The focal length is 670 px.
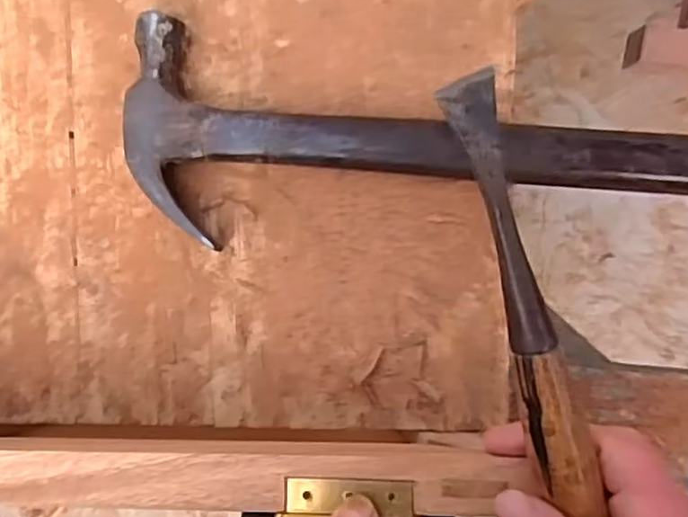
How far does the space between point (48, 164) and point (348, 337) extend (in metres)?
0.218

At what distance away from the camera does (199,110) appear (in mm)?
390

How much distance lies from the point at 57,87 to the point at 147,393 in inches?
7.91

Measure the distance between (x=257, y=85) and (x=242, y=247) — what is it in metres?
0.099

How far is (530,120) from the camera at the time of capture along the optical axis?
45.82 inches

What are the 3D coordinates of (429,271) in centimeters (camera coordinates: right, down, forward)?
(4.9, 1.0, 40.7)

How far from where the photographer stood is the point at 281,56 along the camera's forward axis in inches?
16.32

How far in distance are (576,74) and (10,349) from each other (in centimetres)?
99.3

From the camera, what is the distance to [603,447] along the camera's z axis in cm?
28.3

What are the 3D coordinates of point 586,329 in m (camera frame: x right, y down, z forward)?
(0.407, 0.129, 1.183)

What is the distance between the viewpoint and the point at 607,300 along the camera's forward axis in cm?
115.4

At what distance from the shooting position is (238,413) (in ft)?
1.354

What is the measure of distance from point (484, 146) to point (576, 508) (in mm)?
151

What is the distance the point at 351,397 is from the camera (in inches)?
16.25

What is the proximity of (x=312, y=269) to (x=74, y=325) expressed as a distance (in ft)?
0.517

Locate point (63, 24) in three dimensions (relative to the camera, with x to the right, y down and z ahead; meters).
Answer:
(-0.177, -0.143, 0.412)

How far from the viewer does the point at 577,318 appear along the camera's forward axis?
46.90 inches

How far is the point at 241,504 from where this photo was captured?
1.025ft
